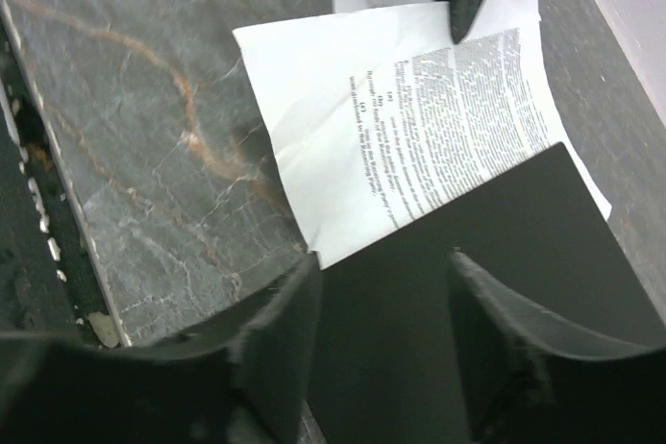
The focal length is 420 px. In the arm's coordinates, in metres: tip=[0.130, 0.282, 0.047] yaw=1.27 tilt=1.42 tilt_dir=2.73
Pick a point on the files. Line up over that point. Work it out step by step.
Files: pixel (395, 117)
Spot straight below the gripper: (332, 288)
Offset right in the image ≈ 0.024 m
Offset up in the image ≈ 0.098 m
Image right, in the arm's axes = (cos(yaw), sin(yaw)) = (cos(1.27), sin(1.27)) = (0.296, 0.955)
Image up, in the arm's axes = (-sin(yaw), cos(yaw)) = (-0.955, 0.296)
Move = offset right × image right + offset up × image up = 0.024 × (0.296, 0.955) + 0.098 × (-0.955, 0.296) = (-0.086, 0.052) m
Target = tip + move = (0.130, 0.282) + (-0.086, 0.052) = (0.044, 0.334) m
Distance to move = √((-0.086)² + 0.052²) = 0.100 m
Lined up before moving (within 0.02 m)? 0.100 ≥ 0.02, so no
